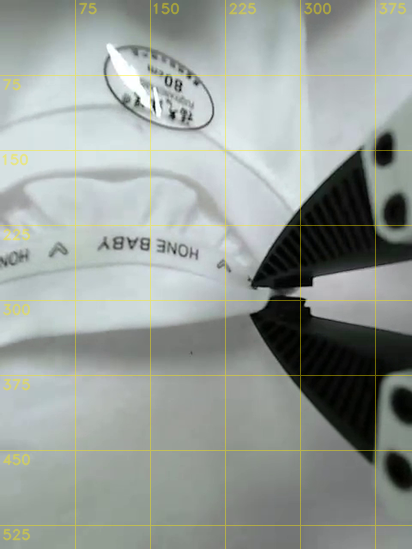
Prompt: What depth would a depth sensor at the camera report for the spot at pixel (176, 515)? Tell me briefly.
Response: Approximately 5.6 inches.

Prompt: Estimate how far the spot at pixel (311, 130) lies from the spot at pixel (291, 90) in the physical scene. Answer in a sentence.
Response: It comes to 0.7 inches.

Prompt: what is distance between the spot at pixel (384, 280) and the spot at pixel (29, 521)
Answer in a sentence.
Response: I get 6.1 inches.

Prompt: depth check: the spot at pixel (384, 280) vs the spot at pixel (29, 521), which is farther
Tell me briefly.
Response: Looks like the spot at pixel (384, 280).

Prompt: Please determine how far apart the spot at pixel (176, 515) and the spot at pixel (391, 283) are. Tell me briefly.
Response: Best guess: 4.7 inches.

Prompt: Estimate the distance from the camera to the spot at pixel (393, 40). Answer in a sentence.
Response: It's roughly 5.7 inches from the lens.

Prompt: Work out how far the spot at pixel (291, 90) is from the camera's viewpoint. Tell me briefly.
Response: 5.6 inches.

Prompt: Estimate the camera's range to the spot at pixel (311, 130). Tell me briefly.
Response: About 5.6 inches.

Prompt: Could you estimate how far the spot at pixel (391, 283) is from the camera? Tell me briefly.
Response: 6.1 inches.

